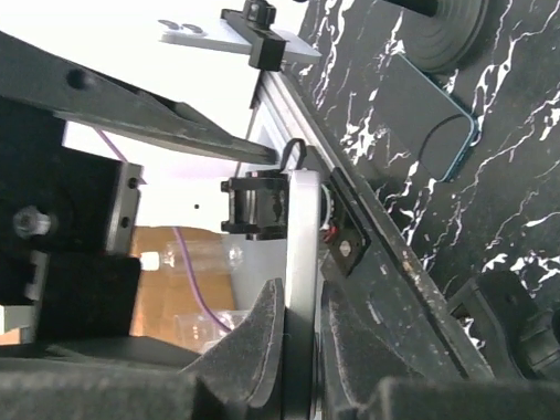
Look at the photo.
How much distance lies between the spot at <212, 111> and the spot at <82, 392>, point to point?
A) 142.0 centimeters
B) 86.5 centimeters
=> B
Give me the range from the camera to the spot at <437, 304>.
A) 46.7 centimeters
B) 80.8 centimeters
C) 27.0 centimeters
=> A
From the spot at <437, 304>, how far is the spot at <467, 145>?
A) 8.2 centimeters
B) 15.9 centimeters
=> B
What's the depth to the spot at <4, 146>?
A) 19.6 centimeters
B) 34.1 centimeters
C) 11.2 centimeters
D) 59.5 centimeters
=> A
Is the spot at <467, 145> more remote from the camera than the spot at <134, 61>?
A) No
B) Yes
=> A
